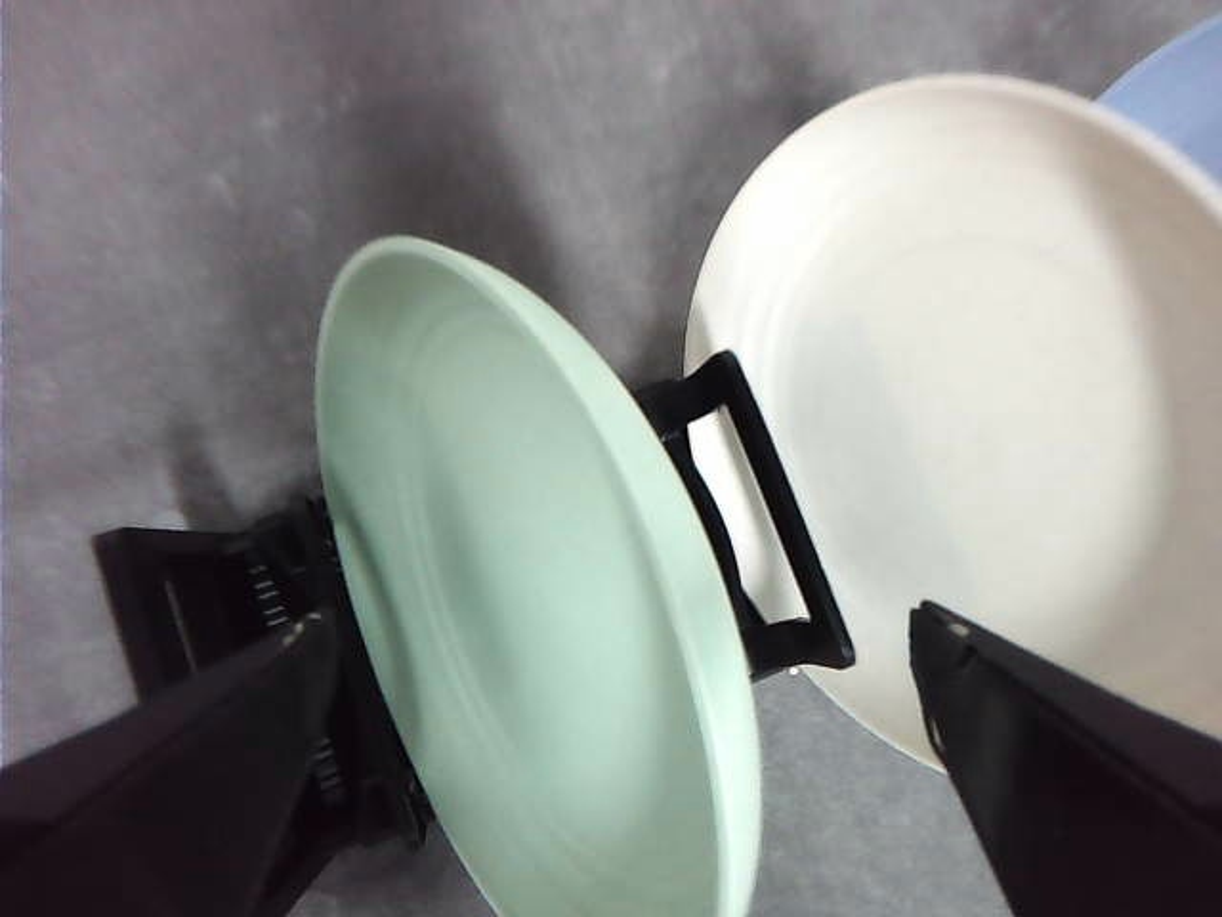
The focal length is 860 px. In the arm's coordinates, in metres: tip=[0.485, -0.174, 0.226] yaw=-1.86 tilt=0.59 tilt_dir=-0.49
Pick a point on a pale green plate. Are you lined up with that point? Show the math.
Pale green plate: pixel (545, 616)
Going straight down, the gripper lands at: (578, 643)
Offset right in the image ≈ -0.009 m
Offset up in the image ≈ 0.008 m
Image right, in the arm's axes = (cos(yaw), sin(yaw)) = (cos(-1.86), sin(-1.86)) = (-0.285, -0.958)
Image up, in the arm's axes = (-sin(yaw), cos(yaw)) = (0.958, -0.285)
Move = offset right * image right + offset up * image up = -0.009 * (-0.285, -0.958) + 0.008 * (0.958, -0.285) = (0.010, 0.006) m
Target = tip + move = (0.485, -0.174) + (0.010, 0.006) = (0.495, -0.168) m
Length of the move = sqrt(0.010^2 + 0.006^2) = 0.012 m
Lined up (within 0.02 m)? 0.012 < 0.02, so yes
